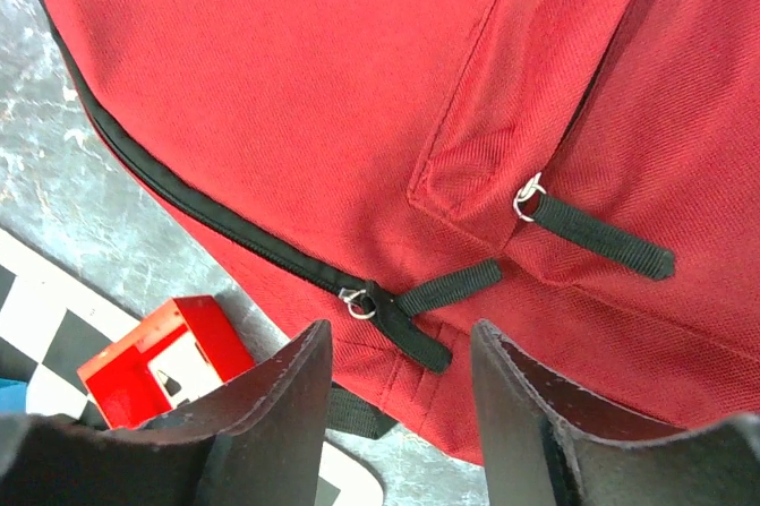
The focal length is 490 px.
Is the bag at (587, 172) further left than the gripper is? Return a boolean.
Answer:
false
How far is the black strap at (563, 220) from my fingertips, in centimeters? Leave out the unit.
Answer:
6.4
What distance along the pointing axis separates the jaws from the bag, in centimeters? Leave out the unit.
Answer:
5.0
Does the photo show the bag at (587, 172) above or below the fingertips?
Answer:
above
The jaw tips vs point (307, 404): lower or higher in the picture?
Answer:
higher
